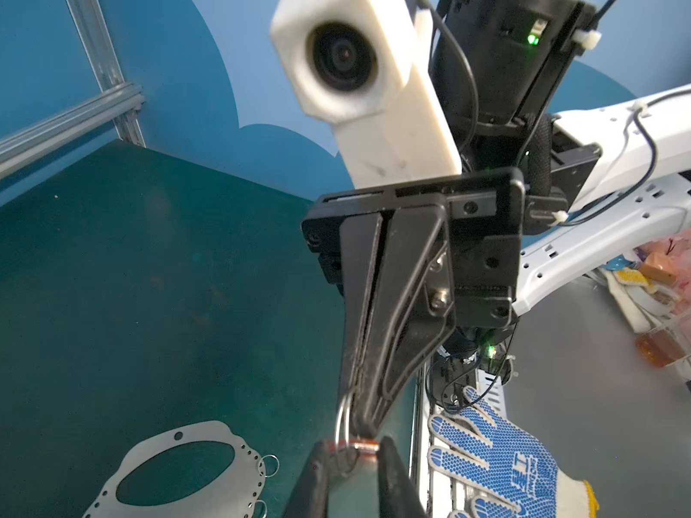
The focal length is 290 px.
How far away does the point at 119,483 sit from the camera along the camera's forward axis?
0.934 ft

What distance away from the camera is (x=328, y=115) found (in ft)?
0.361

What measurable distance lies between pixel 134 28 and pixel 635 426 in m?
1.070

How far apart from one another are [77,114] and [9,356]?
1.302 feet

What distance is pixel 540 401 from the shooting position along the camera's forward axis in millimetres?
442

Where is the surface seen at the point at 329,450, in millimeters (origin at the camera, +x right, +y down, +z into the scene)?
(-5, 58, 89)

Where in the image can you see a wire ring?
[341,421]

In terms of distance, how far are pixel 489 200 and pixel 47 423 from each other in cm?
46.8

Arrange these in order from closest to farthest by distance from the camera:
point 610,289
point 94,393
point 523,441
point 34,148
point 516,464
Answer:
point 94,393
point 516,464
point 523,441
point 34,148
point 610,289

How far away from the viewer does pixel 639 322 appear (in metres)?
0.599

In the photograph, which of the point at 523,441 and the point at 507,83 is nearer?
the point at 507,83

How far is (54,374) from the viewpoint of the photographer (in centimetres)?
34.0

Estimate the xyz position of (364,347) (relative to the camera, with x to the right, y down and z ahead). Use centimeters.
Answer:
(0.7, 3.0, 10.3)

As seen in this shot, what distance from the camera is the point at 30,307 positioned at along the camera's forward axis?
38.8cm

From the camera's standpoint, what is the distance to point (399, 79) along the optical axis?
0.097 metres

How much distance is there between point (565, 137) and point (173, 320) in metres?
0.477

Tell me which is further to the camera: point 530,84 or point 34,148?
point 34,148

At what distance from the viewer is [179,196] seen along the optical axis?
0.584m
